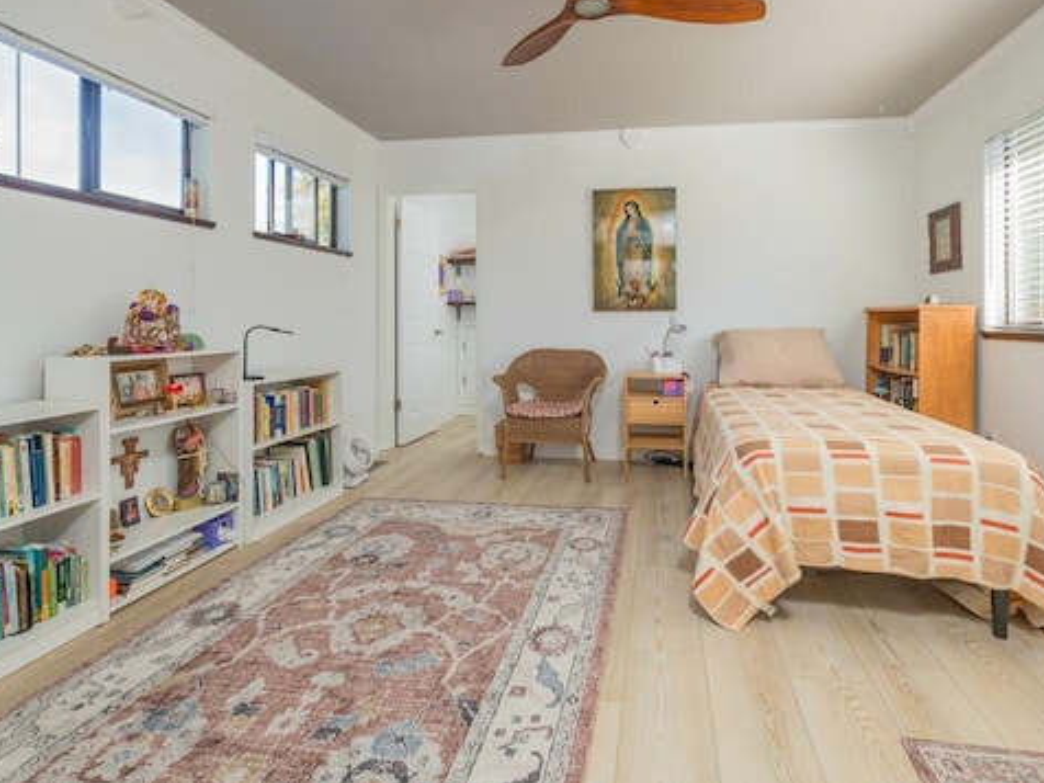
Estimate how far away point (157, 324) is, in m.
2.150
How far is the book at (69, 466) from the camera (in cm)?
179.5
